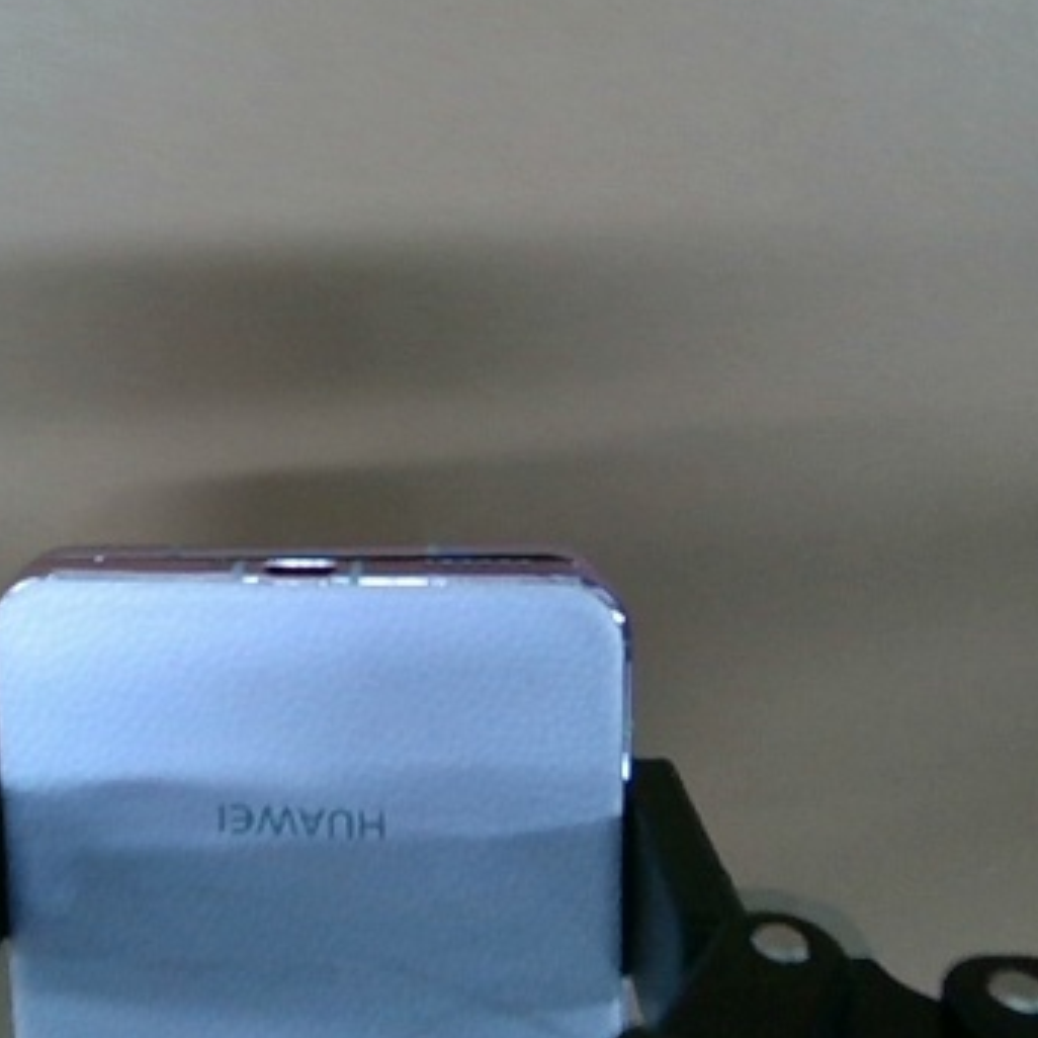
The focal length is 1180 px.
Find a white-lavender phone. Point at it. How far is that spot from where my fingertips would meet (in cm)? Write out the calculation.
Where the fingertips would meet: at (315, 797), depth ≈ 16.4 cm
White-lavender phone: at (314, 787), depth ≈ 13.9 cm
Forward = object depth - fingertip depth = 13.9 - 16.4 = -2.5 cm
Right of the fingertips ≈ 0.1 cm
Down from the fingertips ≈ -1.1 cm
Straight-line distance = √(forward² + right² + down²) = √((-2.5)² + 0.1² + (-1.1)²) = 2.7 cm
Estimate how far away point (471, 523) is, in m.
0.236
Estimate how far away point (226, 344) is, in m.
0.218
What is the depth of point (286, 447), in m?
0.225
